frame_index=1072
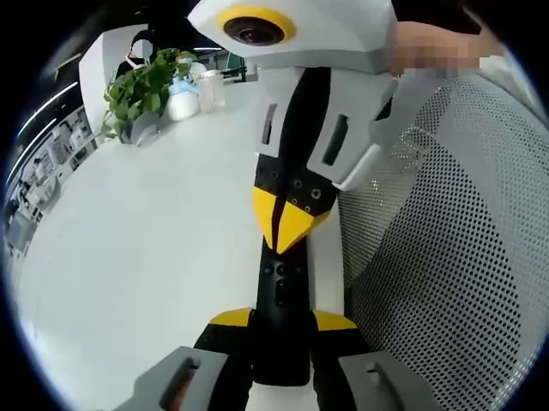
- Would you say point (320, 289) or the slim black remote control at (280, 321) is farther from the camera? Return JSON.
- {"result": "point (320, 289)"}
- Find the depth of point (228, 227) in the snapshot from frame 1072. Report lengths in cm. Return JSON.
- {"result_cm": 18.0}
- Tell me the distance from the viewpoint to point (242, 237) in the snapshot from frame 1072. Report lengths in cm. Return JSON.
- {"result_cm": 17.3}
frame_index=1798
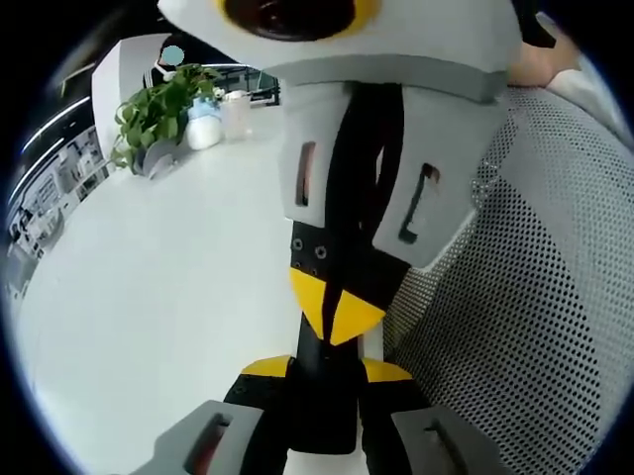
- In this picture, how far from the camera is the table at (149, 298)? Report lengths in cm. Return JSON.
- {"result_cm": 16.1}
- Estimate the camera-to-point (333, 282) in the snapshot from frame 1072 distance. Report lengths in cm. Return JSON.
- {"result_cm": 14.1}
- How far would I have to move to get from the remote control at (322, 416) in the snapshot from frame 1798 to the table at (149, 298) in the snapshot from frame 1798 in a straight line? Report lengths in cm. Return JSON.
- {"result_cm": 20.8}
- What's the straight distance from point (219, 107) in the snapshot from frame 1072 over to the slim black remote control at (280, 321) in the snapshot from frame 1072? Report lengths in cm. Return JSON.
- {"result_cm": 58.8}
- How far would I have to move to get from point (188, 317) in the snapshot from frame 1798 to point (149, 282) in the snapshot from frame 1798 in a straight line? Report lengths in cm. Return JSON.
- {"result_cm": 8.6}
